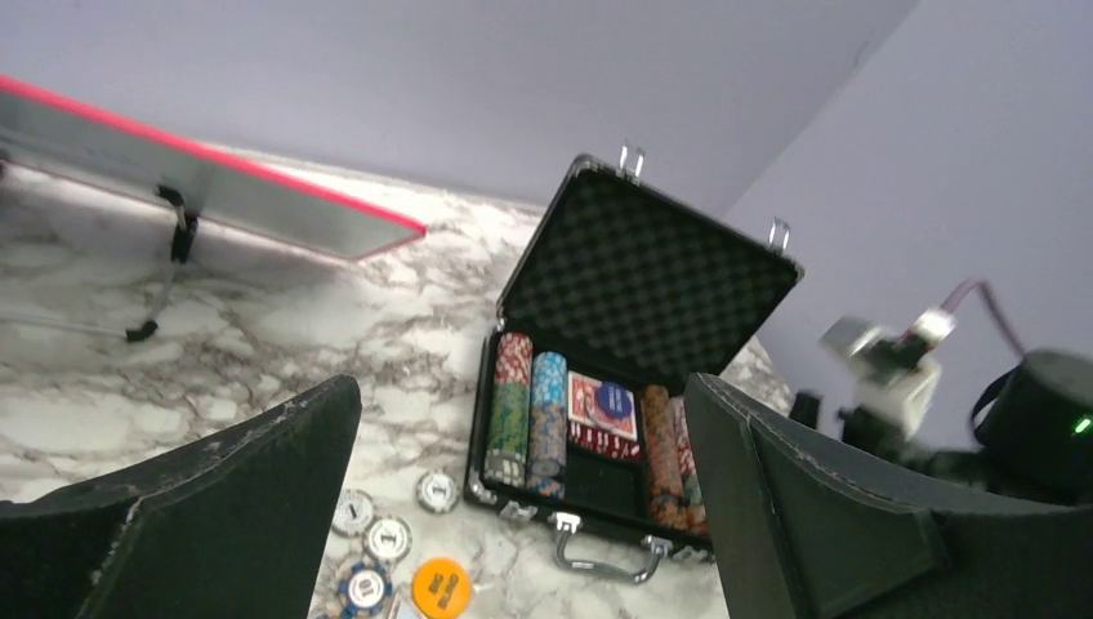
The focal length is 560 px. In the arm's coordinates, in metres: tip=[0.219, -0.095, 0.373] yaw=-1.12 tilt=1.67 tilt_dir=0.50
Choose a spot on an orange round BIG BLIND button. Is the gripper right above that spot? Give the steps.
Orange round BIG BLIND button: pixel (442, 579)
Going straight down, the gripper lands: below the picture
Offset right in the picture ≈ 0.095 m
Offset up in the picture ≈ 0.089 m
Picture right, in the arm's axes = (cos(yaw), sin(yaw)) = (cos(-1.12), sin(-1.12)) = (0.436, -0.900)
Picture up, in the arm's axes = (-sin(yaw), cos(yaw)) = (0.900, 0.436)
Move = offset right × picture right + offset up × picture up = 0.095 × (0.436, -0.900) + 0.089 × (0.900, 0.436) = (0.122, -0.047) m
New position = tip + move = (0.219, -0.095) + (0.122, -0.047) = (0.341, -0.142) m
Length of the move = √(0.122² + (-0.047)²) = 0.131 m
Lined up (within 0.02 m)? 0.131 ≥ 0.02, so no
